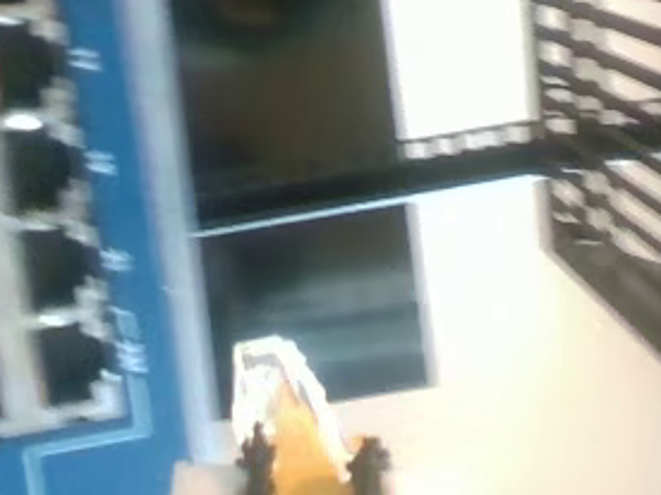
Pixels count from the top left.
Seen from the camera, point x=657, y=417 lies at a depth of 358 centimeters.
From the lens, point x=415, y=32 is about 188 centimeters away.
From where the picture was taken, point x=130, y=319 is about 20 centimeters away.
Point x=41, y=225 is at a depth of 19 centimeters.
